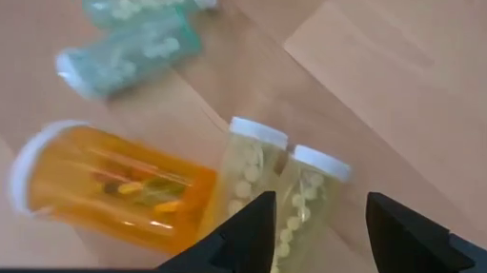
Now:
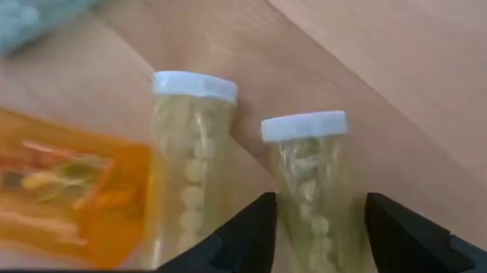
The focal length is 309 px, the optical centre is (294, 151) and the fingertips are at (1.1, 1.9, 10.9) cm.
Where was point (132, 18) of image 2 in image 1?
[200, 73]
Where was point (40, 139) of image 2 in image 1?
[134, 159]
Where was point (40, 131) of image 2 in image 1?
[136, 154]
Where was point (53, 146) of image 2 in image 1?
[144, 165]
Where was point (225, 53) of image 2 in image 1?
[267, 101]
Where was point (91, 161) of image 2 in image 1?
[174, 178]
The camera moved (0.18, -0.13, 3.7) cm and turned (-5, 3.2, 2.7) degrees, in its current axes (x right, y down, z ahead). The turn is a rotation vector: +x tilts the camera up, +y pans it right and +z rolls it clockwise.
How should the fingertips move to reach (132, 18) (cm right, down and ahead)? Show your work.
Match in image 1: (200, 73)
Lens distortion: small
Without the rotation = (200, 73) rotated by (5, -3.2, -2.7) degrees = (174, 47)
Shift in x = 174 - 132 = 42 px
Pixels from centre = 174 - 294 = -120 px
Depth = (focal length · move right - pixels from centre · move ahead) / shift = (309 · 0.18 - (-120) · 3.7) / 42 = (55.62 - (-444)) / 42 = 499.62 / 42 = 11.9 cm
Right of the camera = (x - centre x) · depth / focal length = (132 - 294) · 11.9 / 309 = -6.2 cm
Down from the camera = (y - centre y) · depth / focal length = (18 - 151) · 11.9 / 309 = -5.1 cm
From the fingertips = (right, down, depth) - fingertips = (-6.2, -5.1, 11.9) - (1.1, 1.9, 10.9) = (-7.3, -7.0, 1.0) cm
Between the fingers? no
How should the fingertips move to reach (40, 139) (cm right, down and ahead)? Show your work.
Match in image 1: (134, 159)
Lens distortion: small
Without the rotation = (134, 159) rotated by (5, -3.2, -2.7) degrees = (111, 140)
Shift in x = 111 - 40 = 71 px
Pixels from centre = 111 - 294 = -183 px
Depth = (focal length · move right - pixels from centre · move ahead) / shift = (309 · 0.18 - (-183) · 3.7) / 71 = (55.62 - (-677.1)) / 71 = 732.72 / 71 = 10.3 cm
Right of the camera = (x - centre x) · depth / focal length = (40 - 294) · 10.3 / 309 = -8.5 cm
Down from the camera = (y - centre y) · depth / focal length = (139 - 151) · 10.3 / 309 = -0.4 cm
From the fingertips = (right, down, depth) - fingertips = (-8.5, -0.4, 10.3) - (1.1, 1.9, 10.9) = (-9.6, -2.3, -0.6) cm
Between the fingers? no
